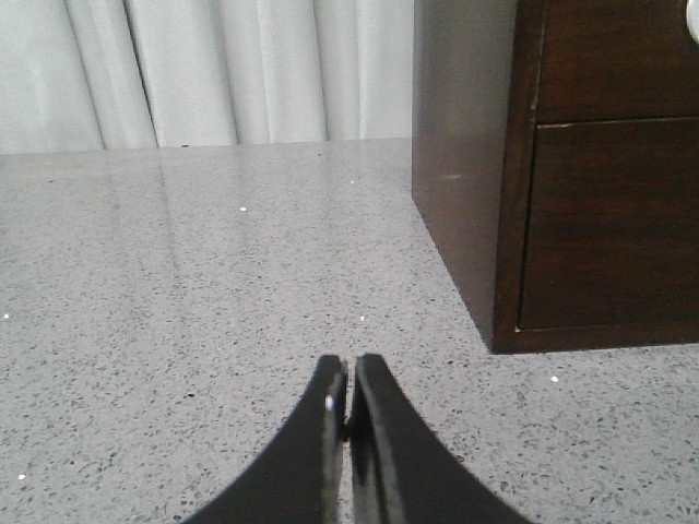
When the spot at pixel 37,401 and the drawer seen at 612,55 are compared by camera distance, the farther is the spot at pixel 37,401.
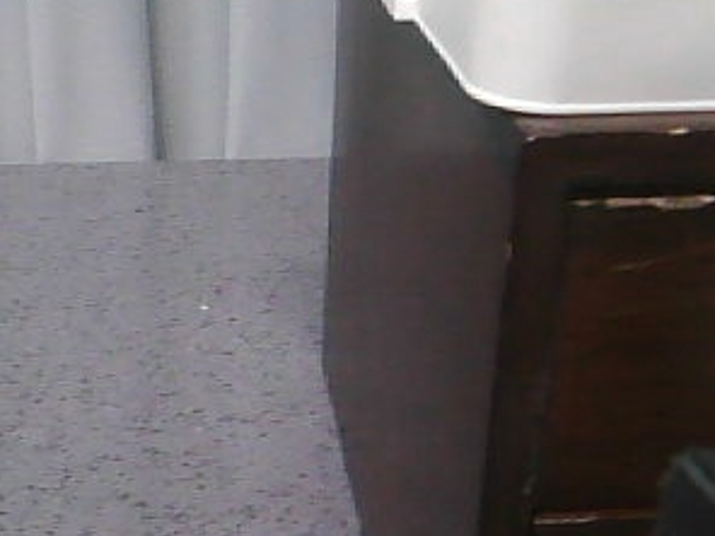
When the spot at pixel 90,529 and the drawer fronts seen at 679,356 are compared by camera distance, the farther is the spot at pixel 90,529.
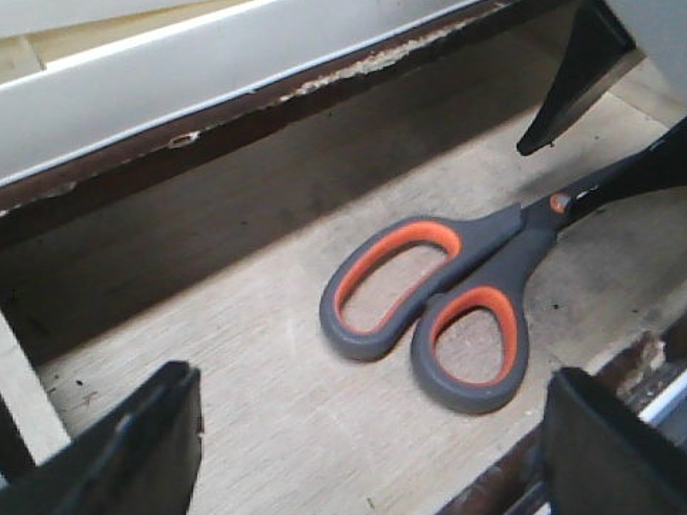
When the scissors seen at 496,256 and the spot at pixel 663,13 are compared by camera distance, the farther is the scissors seen at 496,256.
